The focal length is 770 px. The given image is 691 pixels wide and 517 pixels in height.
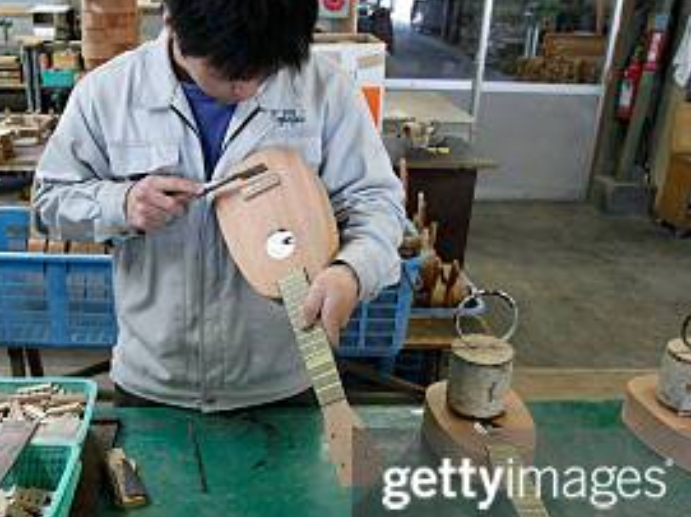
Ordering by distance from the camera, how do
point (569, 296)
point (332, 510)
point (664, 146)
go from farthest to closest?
point (664, 146) → point (569, 296) → point (332, 510)

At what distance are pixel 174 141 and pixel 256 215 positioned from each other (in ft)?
0.96

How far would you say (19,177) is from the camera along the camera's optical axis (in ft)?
14.1

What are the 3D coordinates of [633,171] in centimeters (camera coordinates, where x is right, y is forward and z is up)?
(249, 754, 73)

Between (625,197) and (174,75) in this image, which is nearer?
(174,75)

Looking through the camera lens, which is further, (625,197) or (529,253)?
(625,197)

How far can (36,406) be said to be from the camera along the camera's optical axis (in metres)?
1.49

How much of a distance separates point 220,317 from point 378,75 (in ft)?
6.83

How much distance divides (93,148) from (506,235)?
5.33 m

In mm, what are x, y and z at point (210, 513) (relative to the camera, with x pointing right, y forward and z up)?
(-259, 1430, -491)

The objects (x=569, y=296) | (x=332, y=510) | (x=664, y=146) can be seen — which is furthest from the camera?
(x=664, y=146)

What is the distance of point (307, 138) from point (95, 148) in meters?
0.47

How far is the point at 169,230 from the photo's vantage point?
166 centimetres

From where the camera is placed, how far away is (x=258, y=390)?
177 centimetres

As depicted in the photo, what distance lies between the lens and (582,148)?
25.3ft

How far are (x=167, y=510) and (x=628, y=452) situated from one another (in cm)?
100

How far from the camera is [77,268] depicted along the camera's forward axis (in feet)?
8.87

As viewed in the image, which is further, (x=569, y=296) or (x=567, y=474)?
(x=569, y=296)

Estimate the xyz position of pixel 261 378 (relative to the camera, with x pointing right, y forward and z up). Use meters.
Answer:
(-0.20, 1.77, -0.28)

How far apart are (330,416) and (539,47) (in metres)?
6.86

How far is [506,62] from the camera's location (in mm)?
7571

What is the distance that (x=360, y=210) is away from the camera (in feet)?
5.45

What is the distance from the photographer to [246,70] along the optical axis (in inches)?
55.8
